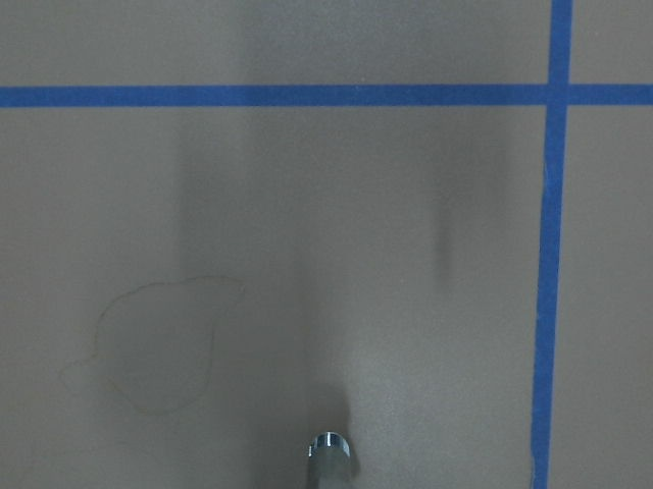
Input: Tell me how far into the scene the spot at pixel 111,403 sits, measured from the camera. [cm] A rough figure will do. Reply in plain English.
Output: That's 25 cm.
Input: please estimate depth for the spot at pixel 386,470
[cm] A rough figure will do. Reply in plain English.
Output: 25 cm, roughly.
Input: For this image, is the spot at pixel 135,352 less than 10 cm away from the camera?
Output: nope
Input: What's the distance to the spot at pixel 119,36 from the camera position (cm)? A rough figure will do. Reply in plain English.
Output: 22 cm from the camera.
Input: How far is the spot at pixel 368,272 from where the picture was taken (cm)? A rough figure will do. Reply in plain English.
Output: Roughly 24 cm from the viewpoint.
